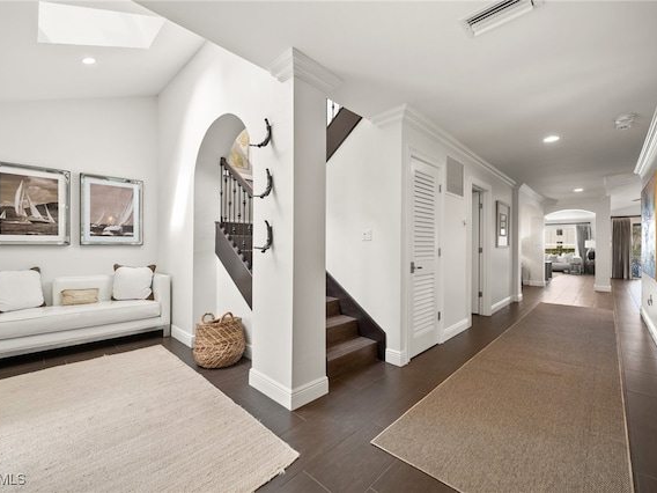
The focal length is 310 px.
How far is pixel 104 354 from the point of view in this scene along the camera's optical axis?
3.03 metres

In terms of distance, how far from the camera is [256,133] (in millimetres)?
2507

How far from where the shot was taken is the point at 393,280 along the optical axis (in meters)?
2.95

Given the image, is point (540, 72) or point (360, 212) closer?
point (540, 72)

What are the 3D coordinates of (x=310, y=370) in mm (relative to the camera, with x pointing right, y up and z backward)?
(-135, -903, -2231)

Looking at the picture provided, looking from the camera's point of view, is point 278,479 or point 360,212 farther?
point 360,212

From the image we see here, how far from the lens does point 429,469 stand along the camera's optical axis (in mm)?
1561

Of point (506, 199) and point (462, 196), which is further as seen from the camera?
point (506, 199)

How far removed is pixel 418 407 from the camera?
7.06 feet

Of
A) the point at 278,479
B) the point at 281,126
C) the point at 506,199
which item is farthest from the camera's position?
the point at 506,199

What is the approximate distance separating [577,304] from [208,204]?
6.72 m

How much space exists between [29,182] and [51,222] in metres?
0.49

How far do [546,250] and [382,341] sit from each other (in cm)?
1540

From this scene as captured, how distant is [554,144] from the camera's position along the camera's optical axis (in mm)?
3909

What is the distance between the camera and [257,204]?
2.40 m

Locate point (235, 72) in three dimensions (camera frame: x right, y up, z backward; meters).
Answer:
(-0.89, 1.65, -2.88)

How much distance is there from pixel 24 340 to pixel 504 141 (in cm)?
549

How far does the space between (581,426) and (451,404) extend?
740 mm

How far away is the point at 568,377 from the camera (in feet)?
8.90

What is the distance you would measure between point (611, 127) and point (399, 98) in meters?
2.50

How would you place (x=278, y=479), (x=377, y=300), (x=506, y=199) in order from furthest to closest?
(x=506, y=199) > (x=377, y=300) > (x=278, y=479)

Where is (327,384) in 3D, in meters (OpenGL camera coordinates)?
(-0.01, -1.06, -2.36)

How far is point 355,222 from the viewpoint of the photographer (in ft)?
10.7
